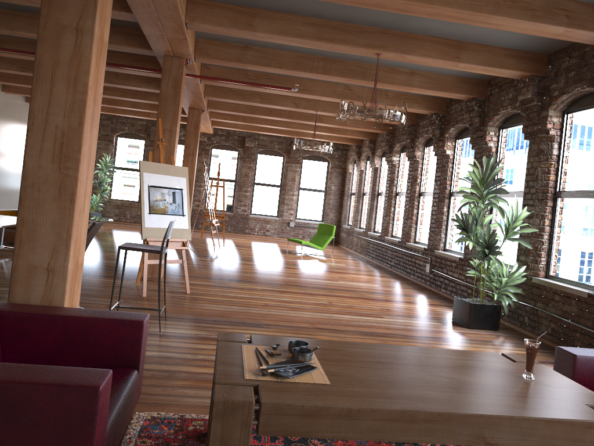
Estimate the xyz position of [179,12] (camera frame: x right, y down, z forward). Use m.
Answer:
(-1.21, -1.92, 5.30)

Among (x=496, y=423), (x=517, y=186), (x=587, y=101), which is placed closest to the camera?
(x=496, y=423)

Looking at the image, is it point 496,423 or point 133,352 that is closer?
point 496,423

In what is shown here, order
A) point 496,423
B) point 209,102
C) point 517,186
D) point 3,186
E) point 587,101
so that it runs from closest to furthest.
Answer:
point 496,423 → point 587,101 → point 517,186 → point 209,102 → point 3,186

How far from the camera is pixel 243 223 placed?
16.5 m

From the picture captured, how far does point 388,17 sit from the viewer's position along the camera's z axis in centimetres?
563

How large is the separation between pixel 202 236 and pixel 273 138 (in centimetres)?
408

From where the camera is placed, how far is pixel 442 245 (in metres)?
9.06

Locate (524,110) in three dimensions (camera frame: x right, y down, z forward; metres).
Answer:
(2.87, -1.12, 6.48)

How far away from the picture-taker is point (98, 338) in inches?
101

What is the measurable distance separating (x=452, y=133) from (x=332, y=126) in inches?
145

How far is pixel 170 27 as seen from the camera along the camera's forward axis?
5830mm

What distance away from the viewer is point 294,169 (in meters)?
16.7

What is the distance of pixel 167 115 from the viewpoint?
7.10m

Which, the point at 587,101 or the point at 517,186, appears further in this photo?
the point at 517,186

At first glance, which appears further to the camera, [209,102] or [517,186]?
[209,102]

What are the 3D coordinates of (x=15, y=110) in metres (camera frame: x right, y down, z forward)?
(-7.23, -2.29, 13.23)

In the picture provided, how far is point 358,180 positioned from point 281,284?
782cm

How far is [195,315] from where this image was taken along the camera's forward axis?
5.28m

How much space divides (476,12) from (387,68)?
294 cm

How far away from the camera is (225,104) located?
1156 centimetres

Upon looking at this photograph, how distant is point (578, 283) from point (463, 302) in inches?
49.9

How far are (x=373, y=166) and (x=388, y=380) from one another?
38.2 ft
